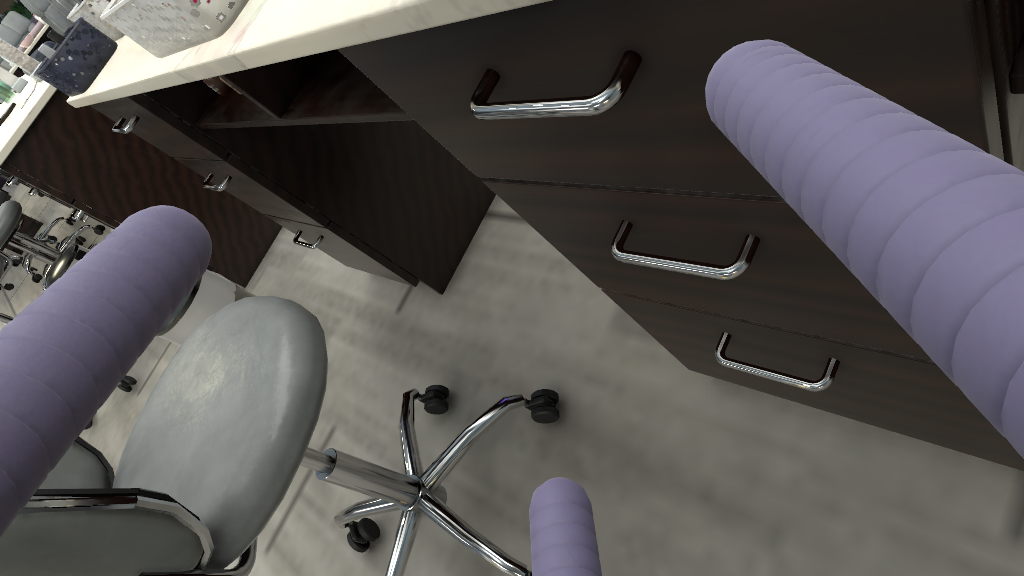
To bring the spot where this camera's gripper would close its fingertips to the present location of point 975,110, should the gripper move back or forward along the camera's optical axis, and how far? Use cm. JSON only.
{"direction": "forward", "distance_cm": 11.0}

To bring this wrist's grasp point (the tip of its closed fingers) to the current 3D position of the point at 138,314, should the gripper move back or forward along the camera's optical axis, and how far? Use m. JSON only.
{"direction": "back", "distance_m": 0.040}

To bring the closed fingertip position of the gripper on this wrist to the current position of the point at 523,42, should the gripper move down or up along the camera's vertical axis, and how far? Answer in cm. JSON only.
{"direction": "up", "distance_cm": 14.0}

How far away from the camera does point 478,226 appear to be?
1503 mm

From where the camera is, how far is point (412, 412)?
1179mm

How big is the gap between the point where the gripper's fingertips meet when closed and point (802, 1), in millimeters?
191

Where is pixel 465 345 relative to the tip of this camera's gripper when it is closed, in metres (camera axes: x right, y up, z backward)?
(-0.095, -0.122, -1.195)

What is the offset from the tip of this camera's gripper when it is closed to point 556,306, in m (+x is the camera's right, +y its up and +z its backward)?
(0.092, -0.035, -1.087)

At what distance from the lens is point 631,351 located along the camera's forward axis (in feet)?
3.52

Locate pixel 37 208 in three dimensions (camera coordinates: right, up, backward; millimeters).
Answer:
(-4447, 745, -5854)

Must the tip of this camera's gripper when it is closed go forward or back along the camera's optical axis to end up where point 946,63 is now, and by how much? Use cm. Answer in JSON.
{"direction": "forward", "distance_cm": 9.6}

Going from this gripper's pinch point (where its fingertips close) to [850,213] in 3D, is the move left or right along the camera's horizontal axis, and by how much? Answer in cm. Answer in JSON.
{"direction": "right", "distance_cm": 4.0}

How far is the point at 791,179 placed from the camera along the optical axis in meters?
0.08

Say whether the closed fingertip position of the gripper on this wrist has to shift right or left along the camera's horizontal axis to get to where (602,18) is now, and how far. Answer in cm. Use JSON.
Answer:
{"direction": "right", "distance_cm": 4.8}

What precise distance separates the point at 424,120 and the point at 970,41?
38.2 cm

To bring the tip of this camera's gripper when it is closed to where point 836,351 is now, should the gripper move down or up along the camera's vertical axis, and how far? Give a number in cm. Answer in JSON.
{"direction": "down", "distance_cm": 5.6}

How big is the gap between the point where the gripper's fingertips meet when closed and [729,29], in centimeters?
20.0

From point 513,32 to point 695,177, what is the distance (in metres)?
0.15

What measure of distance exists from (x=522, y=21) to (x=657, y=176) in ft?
0.47

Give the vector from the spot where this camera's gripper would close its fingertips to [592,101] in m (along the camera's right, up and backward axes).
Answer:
(0.045, 0.095, -0.174)
